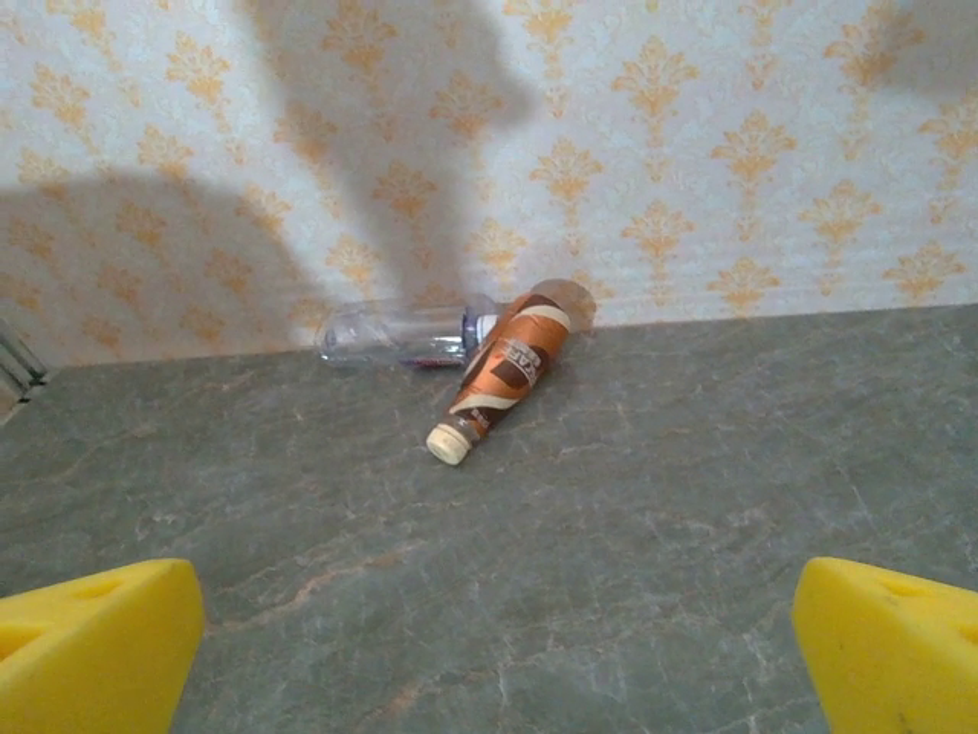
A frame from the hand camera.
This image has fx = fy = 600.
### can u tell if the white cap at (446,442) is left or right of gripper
left

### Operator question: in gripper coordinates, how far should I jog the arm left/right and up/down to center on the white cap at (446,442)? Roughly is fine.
4 cm left, then 19 cm down

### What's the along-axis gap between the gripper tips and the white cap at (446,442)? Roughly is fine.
around 33 cm

